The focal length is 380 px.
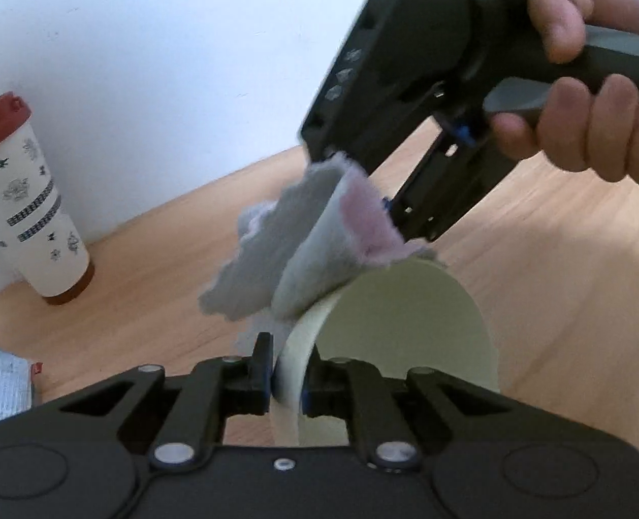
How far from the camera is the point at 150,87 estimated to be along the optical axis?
30.1cm

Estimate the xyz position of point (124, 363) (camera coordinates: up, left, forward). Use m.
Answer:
(-0.079, 0.143, 0.247)

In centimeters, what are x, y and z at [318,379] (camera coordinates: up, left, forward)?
(-3.2, 0.0, 9.9)

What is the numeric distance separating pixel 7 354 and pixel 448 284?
1.005 ft

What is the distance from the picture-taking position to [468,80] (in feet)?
0.399

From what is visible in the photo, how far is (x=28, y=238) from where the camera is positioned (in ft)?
0.776

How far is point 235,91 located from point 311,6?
0.416 feet

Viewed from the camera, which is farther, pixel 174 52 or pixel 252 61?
pixel 252 61

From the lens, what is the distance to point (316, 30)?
0.357 m

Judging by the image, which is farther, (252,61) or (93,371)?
(252,61)

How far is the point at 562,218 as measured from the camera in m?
0.305

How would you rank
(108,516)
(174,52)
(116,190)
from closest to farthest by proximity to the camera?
(108,516) → (174,52) → (116,190)

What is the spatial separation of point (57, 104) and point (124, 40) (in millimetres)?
84

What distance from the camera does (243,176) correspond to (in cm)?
39.7

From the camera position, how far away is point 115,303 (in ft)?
0.944

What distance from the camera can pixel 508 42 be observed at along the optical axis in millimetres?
113

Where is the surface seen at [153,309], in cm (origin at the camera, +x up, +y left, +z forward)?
(-4.1, 13.3, 28.1)

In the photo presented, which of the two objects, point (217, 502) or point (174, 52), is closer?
point (217, 502)

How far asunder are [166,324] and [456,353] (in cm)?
20.8

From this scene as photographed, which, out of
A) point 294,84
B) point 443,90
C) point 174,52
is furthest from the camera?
point 294,84

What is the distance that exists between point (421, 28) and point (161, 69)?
0.924 feet

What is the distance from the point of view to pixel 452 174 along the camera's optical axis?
0.515ft

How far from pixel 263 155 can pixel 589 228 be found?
14.01 inches
